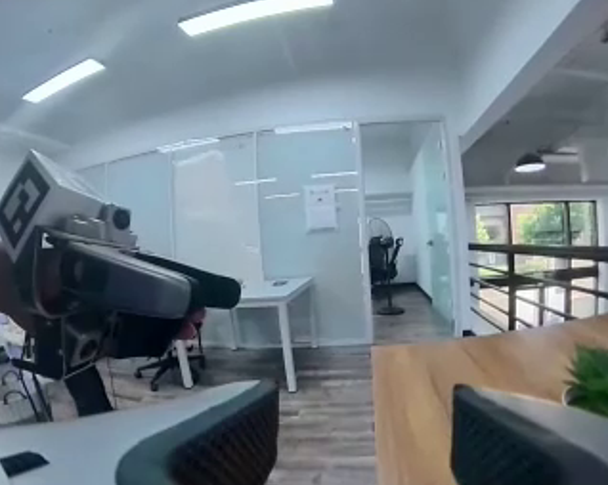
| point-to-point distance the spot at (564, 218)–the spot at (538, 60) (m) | 5.65 |
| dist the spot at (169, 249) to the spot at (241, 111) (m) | 1.81 |
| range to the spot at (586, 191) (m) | 4.32 |
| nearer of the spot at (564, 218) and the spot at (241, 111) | spot at (241, 111) |
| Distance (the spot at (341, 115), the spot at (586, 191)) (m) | 5.74 |
